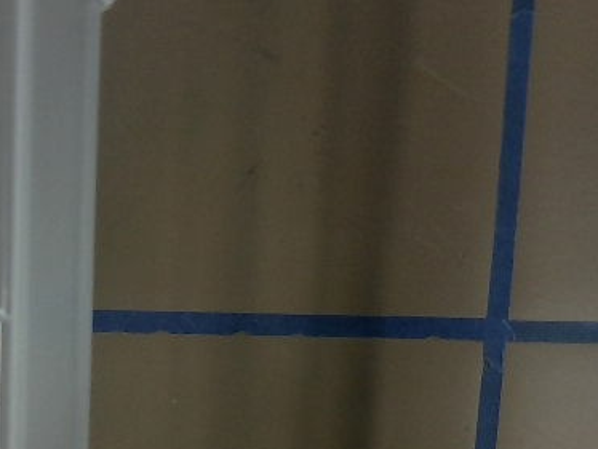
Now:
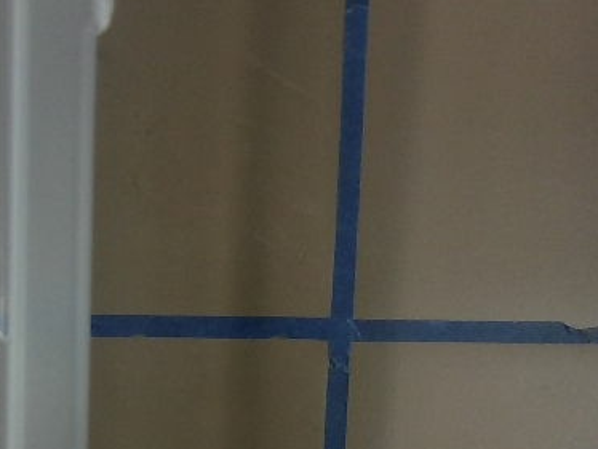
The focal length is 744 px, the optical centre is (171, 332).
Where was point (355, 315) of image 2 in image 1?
[511, 316]
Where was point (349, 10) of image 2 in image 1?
[514, 14]
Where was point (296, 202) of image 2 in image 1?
[456, 203]
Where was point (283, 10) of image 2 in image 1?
[450, 13]
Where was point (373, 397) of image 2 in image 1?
[525, 397]
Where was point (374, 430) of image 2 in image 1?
[525, 431]
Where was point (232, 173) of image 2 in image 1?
[394, 174]
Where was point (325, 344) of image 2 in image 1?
[480, 344]
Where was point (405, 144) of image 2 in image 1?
[565, 147]
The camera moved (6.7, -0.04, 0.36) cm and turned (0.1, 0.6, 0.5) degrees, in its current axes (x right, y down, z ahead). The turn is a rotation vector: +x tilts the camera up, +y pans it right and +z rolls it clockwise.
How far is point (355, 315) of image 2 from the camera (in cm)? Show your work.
Match in image 1: (511, 316)
Lens distortion: small
With the camera's turn undone = (511, 316) rotated by (-0.1, -0.6, -0.5) degrees = (501, 314)
Disparity in x = 501 − 355 = 146 px
Pixels from centre = 501 − 171 = 330 px
Depth = (focal length × move right − pixels from centre × move ahead) / disparity = (744 × 6.7 − 330 × 0.36) / 146 = (4984.8 − 118.8) / 146 = 4866 / 146 = 33.3 cm
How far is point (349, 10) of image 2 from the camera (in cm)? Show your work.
Match in image 1: (514, 14)
Lens distortion: small
With the camera's turn undone = (514, 14) rotated by (-0.1, -0.6, -0.5) degrees = (502, 14)
Disparity in x = 502 − 349 = 153 px
Pixels from centre = 502 − 171 = 331 px
Depth = (focal length × move right − pixels from centre × move ahead) / disparity = (744 × 6.7 − 331 × 0.36) / 153 = (4984.8 − 119.16) / 153 = 4865.64 / 153 = 31.8 cm
